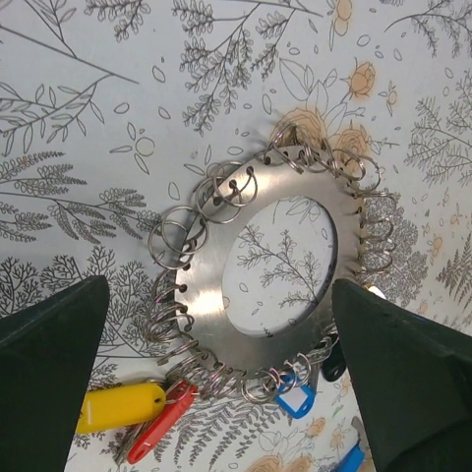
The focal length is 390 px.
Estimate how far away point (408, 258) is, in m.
0.293
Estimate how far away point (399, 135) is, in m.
0.244
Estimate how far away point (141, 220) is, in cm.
17.1
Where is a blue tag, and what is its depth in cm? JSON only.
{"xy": [296, 402], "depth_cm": 26.9}
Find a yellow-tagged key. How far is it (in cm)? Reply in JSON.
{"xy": [117, 407], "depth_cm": 18.5}
